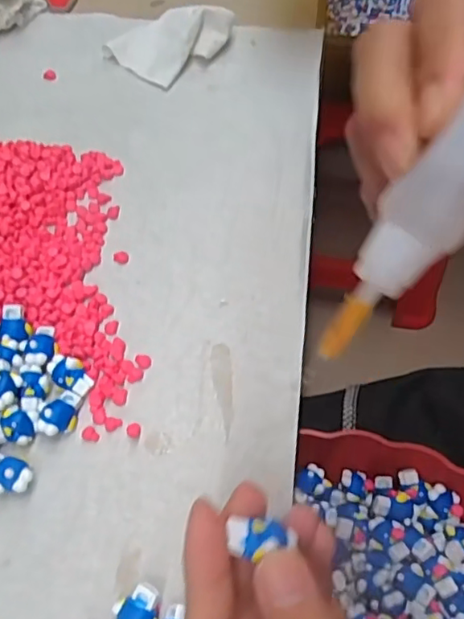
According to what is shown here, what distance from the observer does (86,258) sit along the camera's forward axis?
29.4cm

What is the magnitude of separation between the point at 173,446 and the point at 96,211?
14.0 cm

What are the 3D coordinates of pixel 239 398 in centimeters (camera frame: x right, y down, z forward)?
(0.3, 4.1, 25.5)

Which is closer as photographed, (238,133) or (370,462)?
(370,462)

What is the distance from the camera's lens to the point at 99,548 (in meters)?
0.221

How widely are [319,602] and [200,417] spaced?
0.111 meters

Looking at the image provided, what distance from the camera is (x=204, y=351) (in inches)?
10.52

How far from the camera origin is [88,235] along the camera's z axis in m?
0.303

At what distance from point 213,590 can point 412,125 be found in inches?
5.44

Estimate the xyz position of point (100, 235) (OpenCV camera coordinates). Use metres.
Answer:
(-0.070, -0.038, 0.303)

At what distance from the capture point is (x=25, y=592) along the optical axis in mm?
211

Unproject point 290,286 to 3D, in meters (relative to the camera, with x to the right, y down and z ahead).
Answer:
(0.029, -0.010, 0.283)

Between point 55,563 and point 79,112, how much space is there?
10.40 inches

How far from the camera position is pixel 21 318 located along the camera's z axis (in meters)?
0.266

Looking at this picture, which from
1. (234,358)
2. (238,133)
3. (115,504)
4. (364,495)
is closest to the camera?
(115,504)

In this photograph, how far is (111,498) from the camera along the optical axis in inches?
9.11

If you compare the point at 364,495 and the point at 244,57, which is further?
the point at 244,57

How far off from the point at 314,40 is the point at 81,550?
0.338 m

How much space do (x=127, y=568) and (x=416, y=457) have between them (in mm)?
156

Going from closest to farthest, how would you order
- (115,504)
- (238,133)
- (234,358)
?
1. (115,504)
2. (234,358)
3. (238,133)

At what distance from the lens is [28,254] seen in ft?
0.958

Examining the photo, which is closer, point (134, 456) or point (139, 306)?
point (134, 456)

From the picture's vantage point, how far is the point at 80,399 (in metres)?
0.251
